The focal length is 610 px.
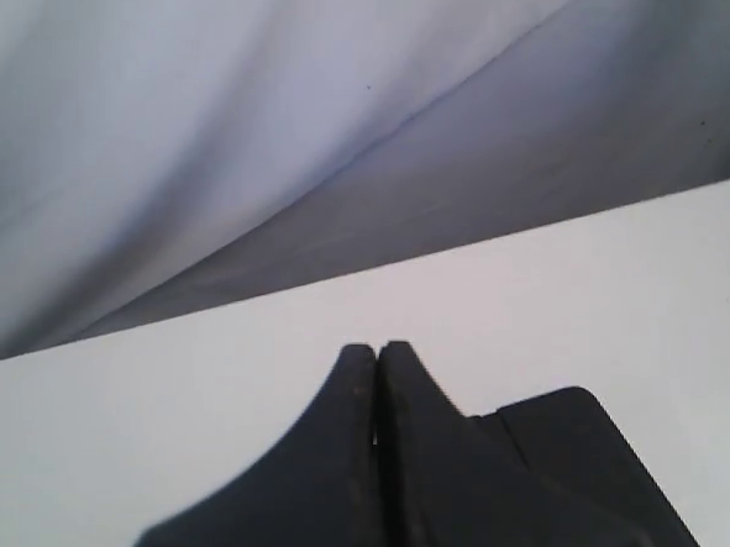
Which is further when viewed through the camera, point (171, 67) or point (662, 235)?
point (171, 67)

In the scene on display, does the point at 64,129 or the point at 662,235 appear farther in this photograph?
the point at 64,129

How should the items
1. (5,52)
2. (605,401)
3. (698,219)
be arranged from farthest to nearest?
(5,52) → (698,219) → (605,401)

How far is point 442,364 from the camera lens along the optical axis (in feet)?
1.647

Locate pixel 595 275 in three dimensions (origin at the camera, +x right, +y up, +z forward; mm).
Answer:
(211, -2, 557)

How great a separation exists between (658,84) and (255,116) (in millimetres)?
609

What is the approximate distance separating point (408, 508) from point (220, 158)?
776 millimetres

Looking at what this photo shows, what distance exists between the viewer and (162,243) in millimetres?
853

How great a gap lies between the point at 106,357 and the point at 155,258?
323 millimetres

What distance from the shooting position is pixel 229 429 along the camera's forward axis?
482 millimetres

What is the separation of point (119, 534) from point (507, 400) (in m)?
0.290

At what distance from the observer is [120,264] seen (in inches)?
33.67

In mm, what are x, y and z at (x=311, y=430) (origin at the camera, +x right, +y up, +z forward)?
(-7, -21, 84)

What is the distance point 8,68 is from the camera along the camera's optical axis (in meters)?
0.670

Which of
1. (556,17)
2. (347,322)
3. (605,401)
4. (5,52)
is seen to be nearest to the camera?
(605,401)

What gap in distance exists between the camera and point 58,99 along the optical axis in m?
0.704

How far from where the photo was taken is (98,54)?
68.6 cm

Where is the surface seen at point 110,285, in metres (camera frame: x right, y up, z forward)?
(-0.360, -0.017, 0.872)

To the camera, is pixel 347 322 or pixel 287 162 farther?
pixel 287 162

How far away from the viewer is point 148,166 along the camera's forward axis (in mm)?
778

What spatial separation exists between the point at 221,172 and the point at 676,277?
0.556 metres

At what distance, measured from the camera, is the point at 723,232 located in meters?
0.579

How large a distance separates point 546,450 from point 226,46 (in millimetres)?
577
